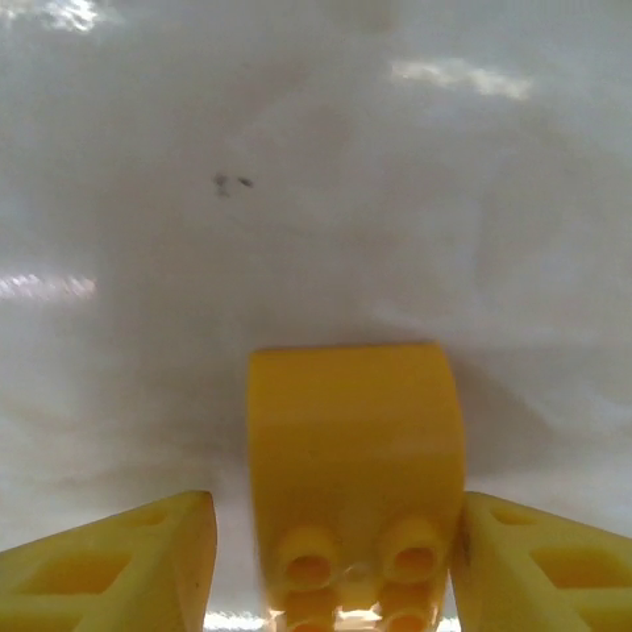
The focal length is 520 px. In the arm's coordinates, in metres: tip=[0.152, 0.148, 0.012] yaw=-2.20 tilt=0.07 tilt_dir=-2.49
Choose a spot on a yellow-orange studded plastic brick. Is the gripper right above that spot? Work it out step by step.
Yellow-orange studded plastic brick: at (357, 427)
Spot straight below the gripper: (332, 517)
Offset right in the picture ≈ 0.003 m
Offset up in the picture ≈ 0.027 m
Picture right, in the arm's axes = (cos(yaw), sin(yaw)) = (cos(-2.20), sin(-2.20)) = (-0.589, -0.808)
Picture up, in the arm's axes = (-sin(yaw), cos(yaw)) = (0.808, -0.589)
Move = offset right × picture right + offset up × picture up = 0.003 × (-0.589, -0.808) + 0.027 × (0.808, -0.589) = (0.020, -0.018) m
Goal = tip + move = (0.152, 0.148) + (0.020, -0.018) = (0.172, 0.130) m
Distance to move = √(0.020² + (-0.018)²) = 0.027 m
Lined up (within 0.02 m)? 0.027 ≥ 0.02, so no
